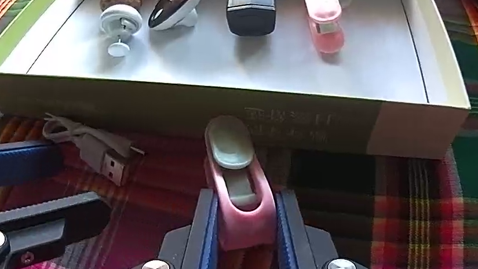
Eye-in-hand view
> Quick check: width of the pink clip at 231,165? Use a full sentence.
The physical width of the pink clip at 231,165 comes out to 0.7 inches.
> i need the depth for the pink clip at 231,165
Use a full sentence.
The pink clip at 231,165 appears at a camera distance of 4.7 inches.
